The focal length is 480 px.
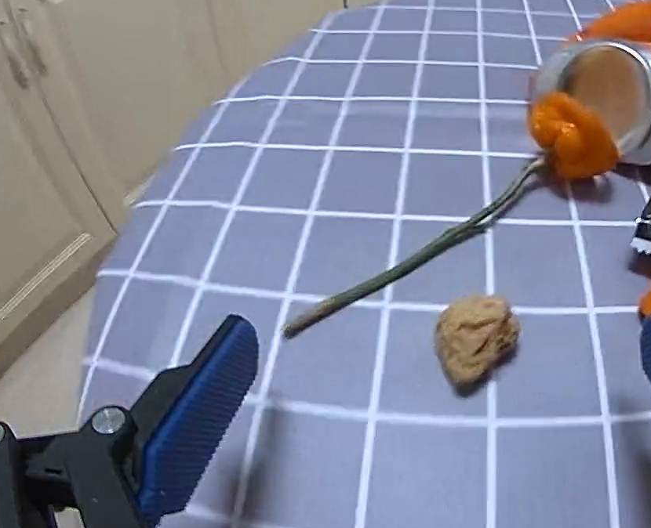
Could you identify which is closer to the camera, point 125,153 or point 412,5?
point 412,5

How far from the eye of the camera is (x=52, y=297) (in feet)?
3.485

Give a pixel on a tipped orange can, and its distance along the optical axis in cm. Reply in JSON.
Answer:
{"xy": [632, 83], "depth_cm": 15.1}

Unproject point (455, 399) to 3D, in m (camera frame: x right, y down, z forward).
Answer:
(0.036, 0.041, 0.135)

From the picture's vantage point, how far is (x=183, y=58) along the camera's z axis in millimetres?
1000

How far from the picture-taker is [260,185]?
204 mm

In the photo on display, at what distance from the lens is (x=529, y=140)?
0.195 meters

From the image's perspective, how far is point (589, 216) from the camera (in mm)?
164

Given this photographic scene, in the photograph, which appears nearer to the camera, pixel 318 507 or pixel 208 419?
pixel 208 419

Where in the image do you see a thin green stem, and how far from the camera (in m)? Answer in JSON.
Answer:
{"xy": [412, 259], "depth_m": 0.166}

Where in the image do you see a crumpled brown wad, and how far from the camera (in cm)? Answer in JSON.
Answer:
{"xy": [477, 339], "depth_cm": 13.2}

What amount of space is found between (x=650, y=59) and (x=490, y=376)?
13.9cm

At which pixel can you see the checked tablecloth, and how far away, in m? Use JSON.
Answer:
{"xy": [412, 506], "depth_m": 0.118}

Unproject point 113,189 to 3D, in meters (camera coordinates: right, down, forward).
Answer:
(-0.508, -0.150, 1.055)

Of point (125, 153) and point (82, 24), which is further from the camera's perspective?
point (125, 153)

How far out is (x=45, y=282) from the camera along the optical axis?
102.9cm

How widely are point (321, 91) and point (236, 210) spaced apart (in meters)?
0.089

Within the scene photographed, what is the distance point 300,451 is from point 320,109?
0.163 m

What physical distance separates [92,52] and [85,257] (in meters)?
0.480

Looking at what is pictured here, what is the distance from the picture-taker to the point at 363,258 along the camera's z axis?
0.564ft

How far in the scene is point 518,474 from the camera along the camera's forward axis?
0.117 m
